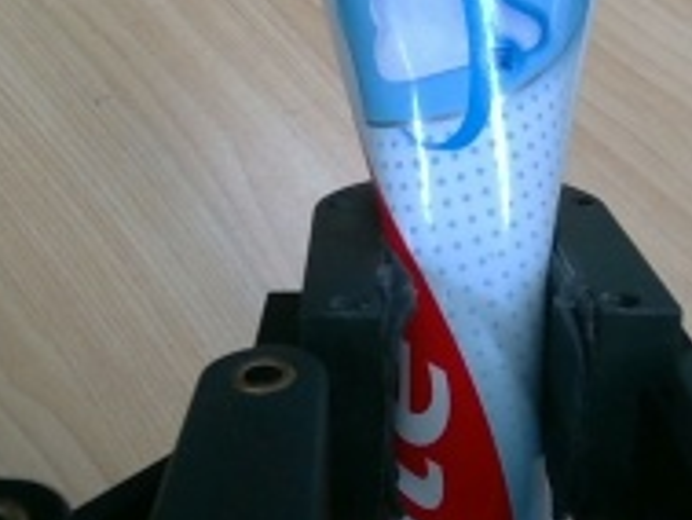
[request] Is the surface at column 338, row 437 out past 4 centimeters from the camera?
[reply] Yes.
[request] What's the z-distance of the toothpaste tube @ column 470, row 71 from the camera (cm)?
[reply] 7.8 centimeters.
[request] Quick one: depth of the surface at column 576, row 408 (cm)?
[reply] 7.6 centimeters.
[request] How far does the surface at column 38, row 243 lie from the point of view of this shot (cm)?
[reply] 30.3 centimeters.
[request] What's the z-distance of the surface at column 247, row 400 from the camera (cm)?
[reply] 6.8 centimeters.
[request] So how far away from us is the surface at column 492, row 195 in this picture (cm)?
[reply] 7.9 centimeters.
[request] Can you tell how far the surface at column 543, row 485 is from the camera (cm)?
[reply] 8.5 centimeters.
